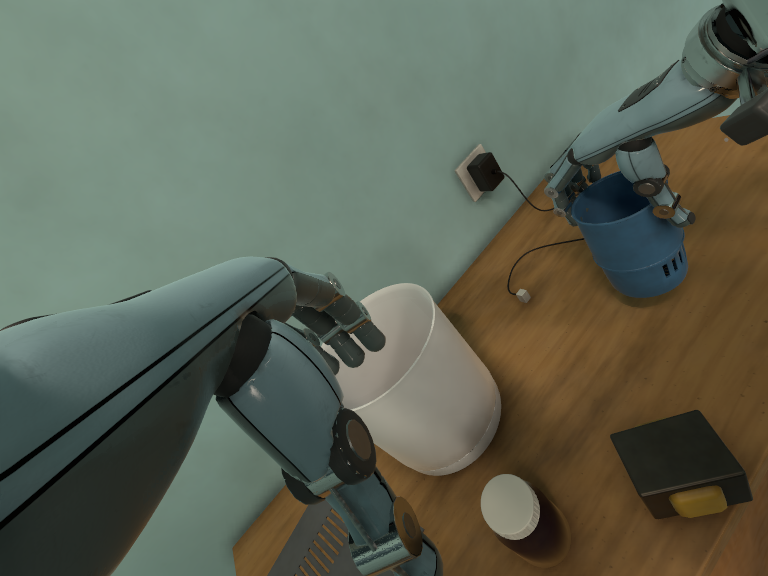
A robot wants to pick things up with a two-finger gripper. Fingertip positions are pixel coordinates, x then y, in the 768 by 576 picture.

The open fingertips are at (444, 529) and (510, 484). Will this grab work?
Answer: No

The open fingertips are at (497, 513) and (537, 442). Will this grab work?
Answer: No

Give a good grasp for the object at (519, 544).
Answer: [[497, 554], [544, 479]]

